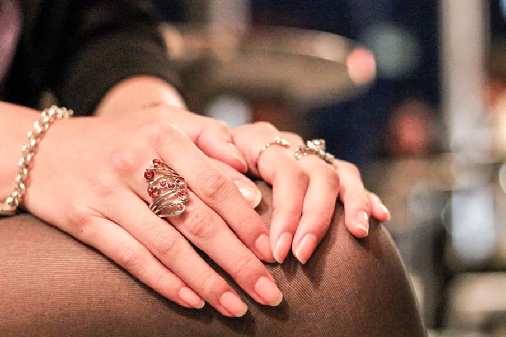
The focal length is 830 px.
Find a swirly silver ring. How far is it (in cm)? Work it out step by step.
Position in the image: (165, 189)
Edges: (154, 159), (176, 214)
Span in the image = √((176 - 154)² + (214 - 159)²) = 59 px
Actual span ≈ 3.3 cm
Distance from the camera = focal length · actual span / span in the image = 830 · 3.3 / 59 = 46.4 cm
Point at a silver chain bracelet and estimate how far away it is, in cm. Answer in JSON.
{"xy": [26, 161], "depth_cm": 49.6}
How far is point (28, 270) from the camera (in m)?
0.436
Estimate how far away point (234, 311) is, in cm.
43.8
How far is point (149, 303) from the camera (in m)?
0.440
